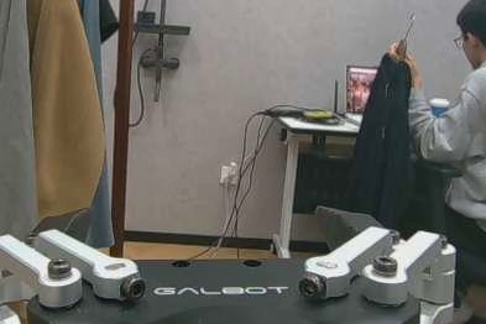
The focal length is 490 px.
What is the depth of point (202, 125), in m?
2.48
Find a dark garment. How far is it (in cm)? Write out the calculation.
Position in the image: (385, 137)
Edges: (358, 135), (412, 141)
Size in pixels = √((412 − 358)² + (141 − 135)²) = 54 px
Real size ≈ 18.7 cm
Distance from the camera = focal length × real size ÷ size in pixels = 490 × 18.7 ÷ 54 = 169.7 cm
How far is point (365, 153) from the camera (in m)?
1.68
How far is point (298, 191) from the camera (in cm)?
229.8
